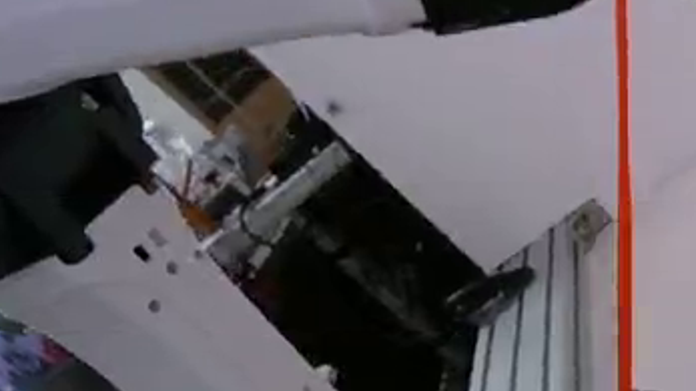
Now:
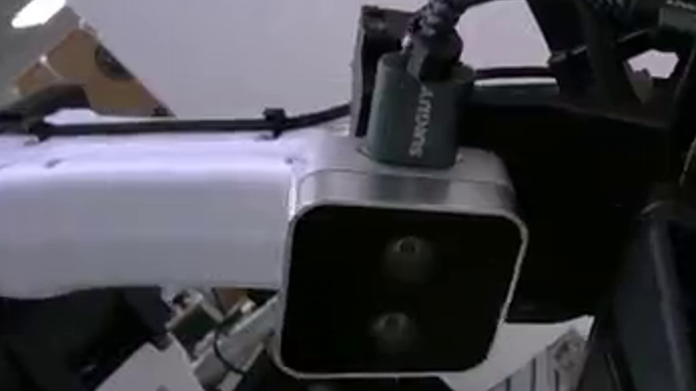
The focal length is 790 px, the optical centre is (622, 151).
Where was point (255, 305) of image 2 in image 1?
[280, 179]
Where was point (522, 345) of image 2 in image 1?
[538, 210]
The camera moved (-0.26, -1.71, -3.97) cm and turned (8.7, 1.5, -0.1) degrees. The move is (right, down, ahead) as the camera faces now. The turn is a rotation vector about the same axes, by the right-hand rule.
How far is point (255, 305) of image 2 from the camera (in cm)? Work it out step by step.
Match in image 1: (280, 179)
Lens distortion: small
Corrected for the turn = (280, 179) rotated by (-8.7, -1.5, 0.1) degrees = (249, 301)
Disparity in x = 249 − 255 = -6 px, too small to triangulate
Depth by eye ≈ 181.1 cm
